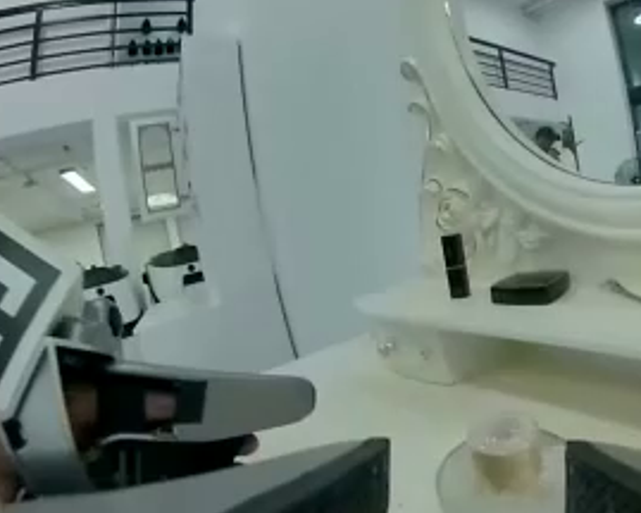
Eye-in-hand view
Along the camera's viewing axis, the dark lipstick at 456,263 is 372 millimeters out.
In this image, the depth of the flat black case at 532,287 is roughly 281 millimeters.
Looking through the camera, the spot at pixel 198,141 is about 1575 millimeters away.
Looking at the spot at pixel 561,282 and the spot at pixel 442,359, the one further back is the spot at pixel 442,359.
Looking through the camera, the spot at pixel 244,244 is about 1641 millimeters away.
In camera coordinates, the spot at pixel 599,406 has a depth of 228 millimeters.
